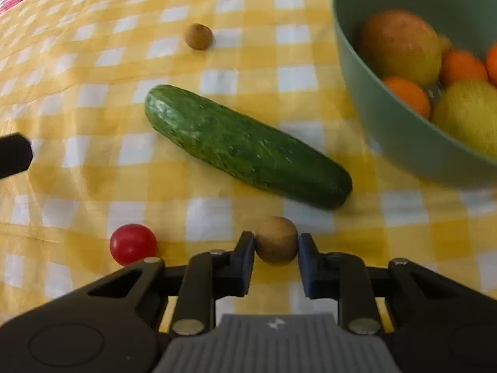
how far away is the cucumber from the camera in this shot About 162 millimeters.
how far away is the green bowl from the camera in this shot About 201 millimeters.
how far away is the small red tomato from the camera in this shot About 160 millimeters.
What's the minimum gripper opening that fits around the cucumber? I'd estimate 34 millimeters.
